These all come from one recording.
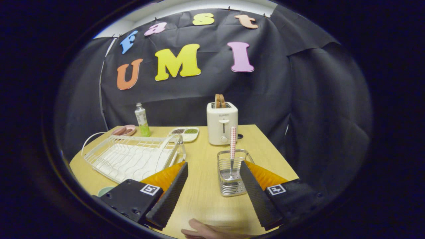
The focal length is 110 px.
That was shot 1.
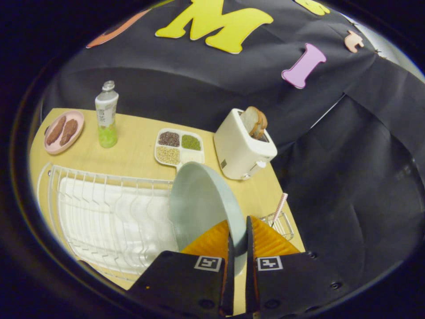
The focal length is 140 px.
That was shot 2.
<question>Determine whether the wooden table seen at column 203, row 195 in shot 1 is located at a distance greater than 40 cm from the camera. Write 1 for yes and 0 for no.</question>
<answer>0</answer>
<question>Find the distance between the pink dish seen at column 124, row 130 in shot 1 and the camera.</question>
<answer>59.6 cm</answer>
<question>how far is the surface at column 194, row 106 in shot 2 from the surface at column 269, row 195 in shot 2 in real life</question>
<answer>55.2 cm</answer>
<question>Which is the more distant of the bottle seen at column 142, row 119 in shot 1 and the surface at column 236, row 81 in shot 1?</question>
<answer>the surface at column 236, row 81 in shot 1</answer>
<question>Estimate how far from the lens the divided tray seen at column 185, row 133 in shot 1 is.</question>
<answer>57.2 cm</answer>
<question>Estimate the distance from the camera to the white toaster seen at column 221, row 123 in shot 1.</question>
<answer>43.8 cm</answer>
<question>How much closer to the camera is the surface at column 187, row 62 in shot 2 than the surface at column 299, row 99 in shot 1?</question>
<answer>16.1 cm</answer>
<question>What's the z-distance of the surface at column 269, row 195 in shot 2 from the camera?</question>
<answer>52.8 cm</answer>
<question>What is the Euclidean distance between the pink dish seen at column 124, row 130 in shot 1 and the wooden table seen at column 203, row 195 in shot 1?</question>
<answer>78.9 cm</answer>
